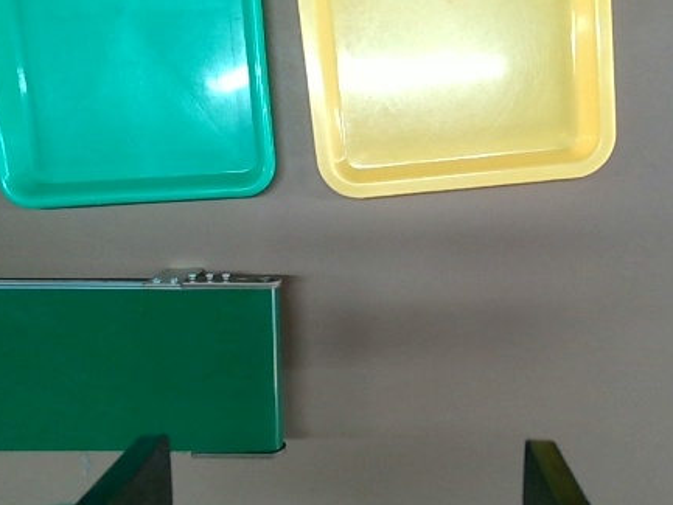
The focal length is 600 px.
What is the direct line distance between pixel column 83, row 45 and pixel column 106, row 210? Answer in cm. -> About 15.1 centimeters
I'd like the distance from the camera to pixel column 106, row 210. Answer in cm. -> About 58.8 centimeters
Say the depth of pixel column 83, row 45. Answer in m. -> About 0.561 meters
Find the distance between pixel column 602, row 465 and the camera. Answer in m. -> About 0.589 meters
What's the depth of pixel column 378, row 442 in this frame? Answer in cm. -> About 60.6 centimeters
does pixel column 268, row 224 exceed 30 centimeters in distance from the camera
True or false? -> True
